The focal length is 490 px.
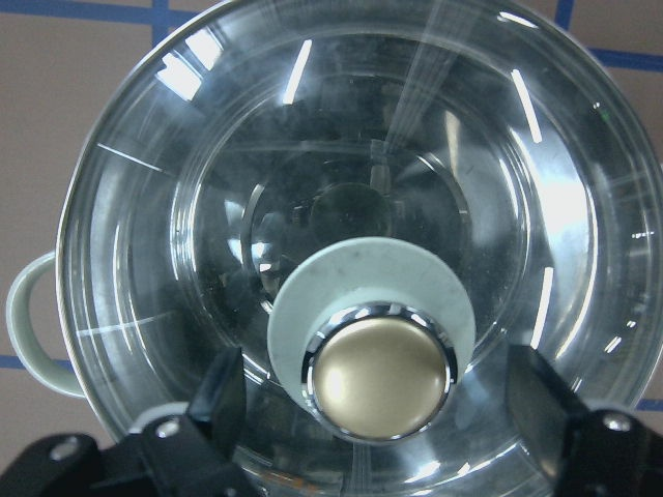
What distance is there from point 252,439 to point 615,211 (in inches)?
7.48

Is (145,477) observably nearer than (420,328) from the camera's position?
Yes

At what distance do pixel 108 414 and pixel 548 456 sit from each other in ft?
0.548

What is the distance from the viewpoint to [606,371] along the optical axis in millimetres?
204

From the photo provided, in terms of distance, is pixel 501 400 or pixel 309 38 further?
pixel 501 400

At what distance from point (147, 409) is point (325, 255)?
0.115m

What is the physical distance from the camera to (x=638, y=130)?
0.176 metres

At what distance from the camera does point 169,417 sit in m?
0.104

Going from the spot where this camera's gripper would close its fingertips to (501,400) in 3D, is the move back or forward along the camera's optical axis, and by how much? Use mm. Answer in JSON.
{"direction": "forward", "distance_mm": 78}

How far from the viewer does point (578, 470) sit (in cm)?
8.2

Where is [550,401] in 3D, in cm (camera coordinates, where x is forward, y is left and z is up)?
(11.4, -4.9, -3.6)

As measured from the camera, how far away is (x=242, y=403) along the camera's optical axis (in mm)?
141

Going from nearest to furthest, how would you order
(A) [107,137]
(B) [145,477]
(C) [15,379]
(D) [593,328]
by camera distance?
(B) [145,477] < (A) [107,137] < (D) [593,328] < (C) [15,379]

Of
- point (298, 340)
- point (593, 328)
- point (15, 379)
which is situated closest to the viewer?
point (298, 340)

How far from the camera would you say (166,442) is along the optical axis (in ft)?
0.316

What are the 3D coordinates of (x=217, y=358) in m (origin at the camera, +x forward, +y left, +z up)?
(0.135, 0.034, -0.031)

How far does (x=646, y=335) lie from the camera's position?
194mm

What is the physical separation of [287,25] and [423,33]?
50 mm

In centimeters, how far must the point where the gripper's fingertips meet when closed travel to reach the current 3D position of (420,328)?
3.4

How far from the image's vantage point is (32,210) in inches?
12.48

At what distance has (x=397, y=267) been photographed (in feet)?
0.495

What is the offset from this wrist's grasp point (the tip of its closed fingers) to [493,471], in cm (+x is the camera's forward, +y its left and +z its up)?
(6.1, -5.8, -6.4)

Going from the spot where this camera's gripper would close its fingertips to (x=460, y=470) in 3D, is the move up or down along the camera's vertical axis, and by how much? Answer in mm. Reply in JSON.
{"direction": "down", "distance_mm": 65}

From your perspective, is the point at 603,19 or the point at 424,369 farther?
the point at 603,19

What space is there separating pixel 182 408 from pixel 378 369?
0.051m

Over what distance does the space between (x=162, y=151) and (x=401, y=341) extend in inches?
5.08

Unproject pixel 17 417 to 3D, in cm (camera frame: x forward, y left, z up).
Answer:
(35.5, 23.8, -12.6)
